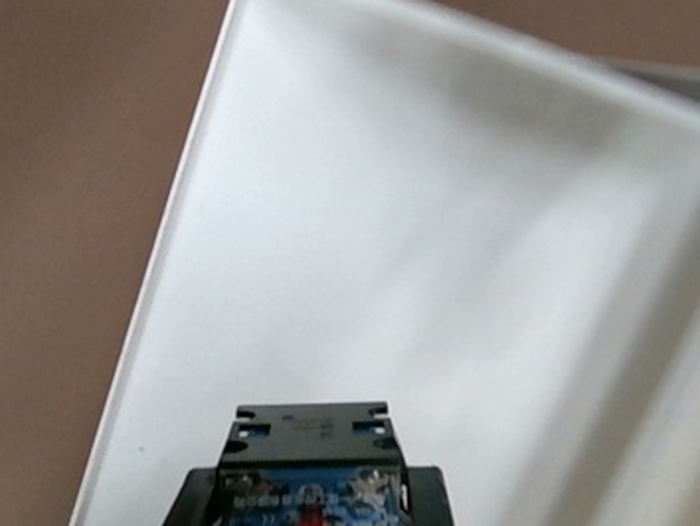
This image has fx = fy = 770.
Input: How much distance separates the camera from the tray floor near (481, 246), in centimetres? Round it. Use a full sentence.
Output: The tray floor near (481, 246) lies at roughly 29 centimetres from the camera.
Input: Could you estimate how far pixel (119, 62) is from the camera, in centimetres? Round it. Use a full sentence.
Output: The depth of pixel (119, 62) is 38 centimetres.
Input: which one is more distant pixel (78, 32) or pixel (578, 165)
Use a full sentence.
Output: Comparing how far pixel (78, 32) and pixel (578, 165) are from the camera, the farther is pixel (78, 32).
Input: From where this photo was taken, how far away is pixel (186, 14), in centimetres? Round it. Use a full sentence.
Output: Along the camera's viewing axis, pixel (186, 14) is 38 centimetres out.
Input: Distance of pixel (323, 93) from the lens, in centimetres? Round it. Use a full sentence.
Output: The photo places pixel (323, 93) at a depth of 28 centimetres.
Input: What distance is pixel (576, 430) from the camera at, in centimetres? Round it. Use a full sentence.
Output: Pixel (576, 430) appears at a camera distance of 32 centimetres.
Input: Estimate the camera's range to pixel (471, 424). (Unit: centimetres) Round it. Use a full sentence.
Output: Pixel (471, 424) is at a depth of 32 centimetres.
